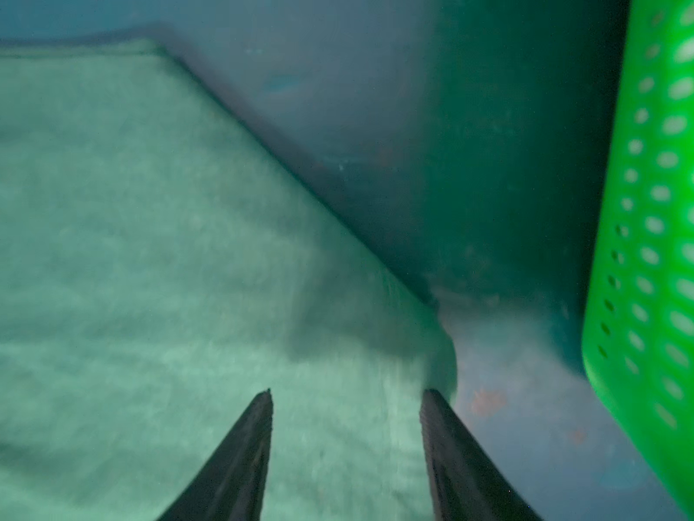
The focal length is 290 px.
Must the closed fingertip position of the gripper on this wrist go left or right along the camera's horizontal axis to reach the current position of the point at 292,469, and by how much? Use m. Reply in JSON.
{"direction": "left", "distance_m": 0.021}

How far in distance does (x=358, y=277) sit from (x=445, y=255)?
0.106ft

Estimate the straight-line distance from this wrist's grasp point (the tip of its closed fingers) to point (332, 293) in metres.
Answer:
0.037

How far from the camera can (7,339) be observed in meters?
0.114

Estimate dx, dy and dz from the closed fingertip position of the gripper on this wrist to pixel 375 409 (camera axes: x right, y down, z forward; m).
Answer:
(0.014, 0.010, 0.023)

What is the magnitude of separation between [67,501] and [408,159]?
0.640 ft

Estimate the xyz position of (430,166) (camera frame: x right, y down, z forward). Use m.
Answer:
(0.029, -0.031, 0.100)

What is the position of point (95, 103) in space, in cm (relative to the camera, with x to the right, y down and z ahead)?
(-8.4, -4.9, 9.4)

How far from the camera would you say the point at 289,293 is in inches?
4.35

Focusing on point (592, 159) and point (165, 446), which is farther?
point (165, 446)

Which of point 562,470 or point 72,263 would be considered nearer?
point 72,263

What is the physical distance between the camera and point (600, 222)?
0.093 meters

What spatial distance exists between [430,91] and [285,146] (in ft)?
0.167

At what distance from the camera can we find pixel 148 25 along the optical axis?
3.48 inches

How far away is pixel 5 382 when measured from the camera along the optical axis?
0.118 meters

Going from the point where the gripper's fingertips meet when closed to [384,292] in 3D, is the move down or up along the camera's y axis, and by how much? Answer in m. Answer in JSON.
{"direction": "up", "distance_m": 0.035}

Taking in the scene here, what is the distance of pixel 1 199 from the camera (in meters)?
0.101

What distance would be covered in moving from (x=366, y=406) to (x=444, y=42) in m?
0.125

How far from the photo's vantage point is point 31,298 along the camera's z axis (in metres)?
0.110

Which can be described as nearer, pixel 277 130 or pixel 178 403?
pixel 277 130

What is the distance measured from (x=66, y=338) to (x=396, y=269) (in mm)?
131

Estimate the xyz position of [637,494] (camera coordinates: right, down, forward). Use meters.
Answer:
(0.124, 0.093, 0.132)

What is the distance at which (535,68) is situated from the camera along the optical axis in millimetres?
91

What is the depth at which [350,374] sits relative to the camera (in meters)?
0.117

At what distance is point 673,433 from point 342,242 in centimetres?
9.6
